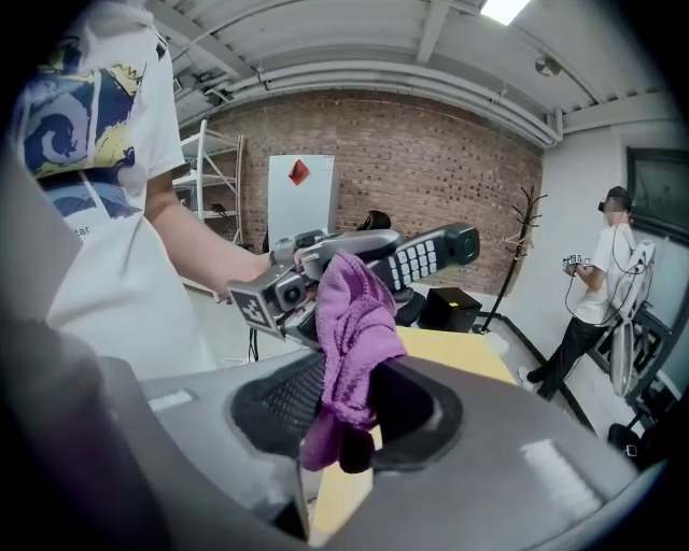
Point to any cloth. column 350, row 322
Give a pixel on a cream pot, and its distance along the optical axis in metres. No cream pot visible.
